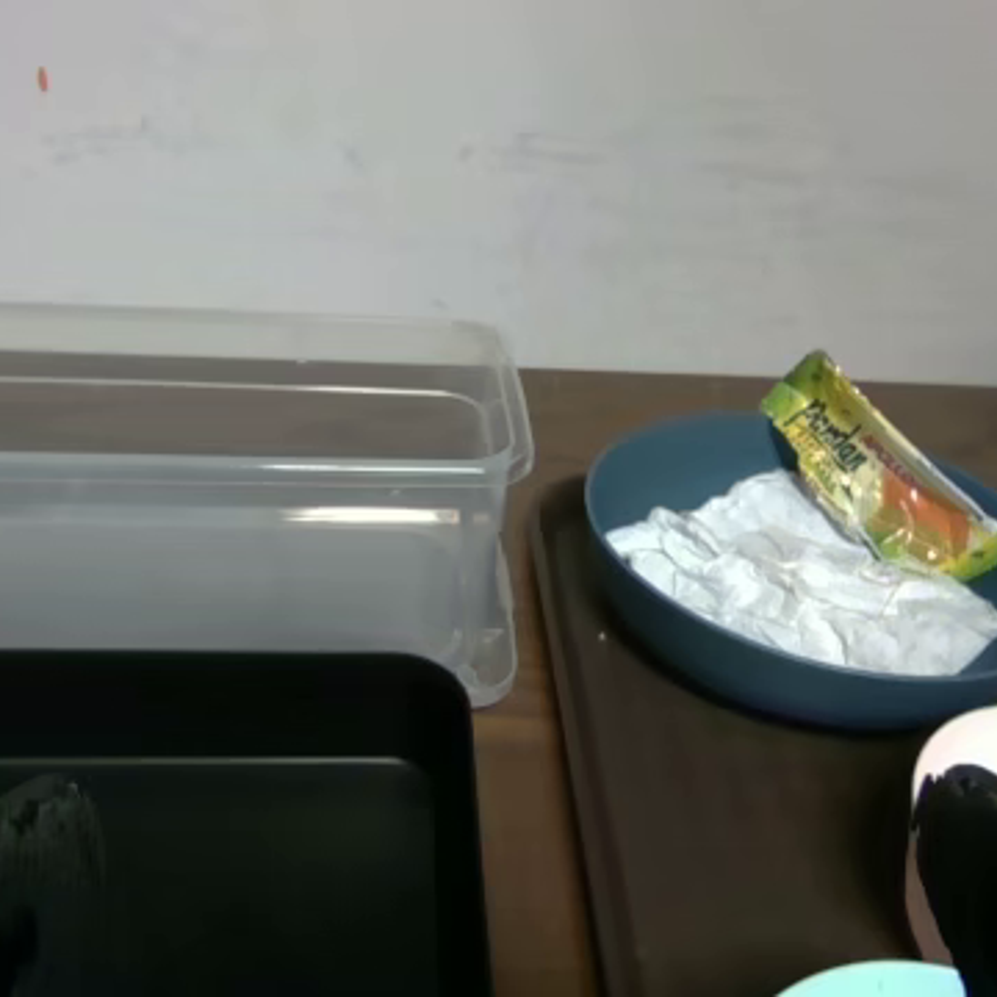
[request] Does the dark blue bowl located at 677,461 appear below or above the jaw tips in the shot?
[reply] above
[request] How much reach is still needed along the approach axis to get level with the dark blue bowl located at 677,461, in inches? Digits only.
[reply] 13.7
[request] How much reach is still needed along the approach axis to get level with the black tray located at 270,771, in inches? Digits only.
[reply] 6.4
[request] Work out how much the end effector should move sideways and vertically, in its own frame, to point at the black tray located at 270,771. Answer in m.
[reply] 0.079 to the left; 0.146 down
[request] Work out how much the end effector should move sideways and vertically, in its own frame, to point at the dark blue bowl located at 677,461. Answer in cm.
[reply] 8.8 to the right; 11.1 down
